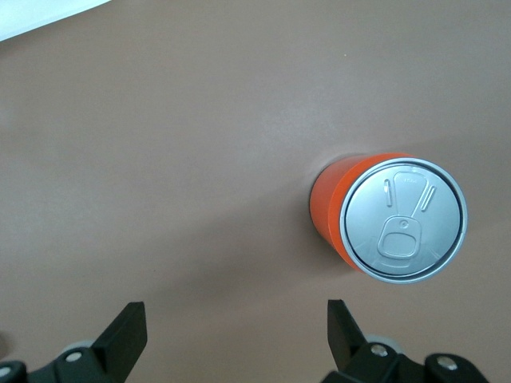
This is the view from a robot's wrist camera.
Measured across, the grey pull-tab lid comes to 6.4 inches.
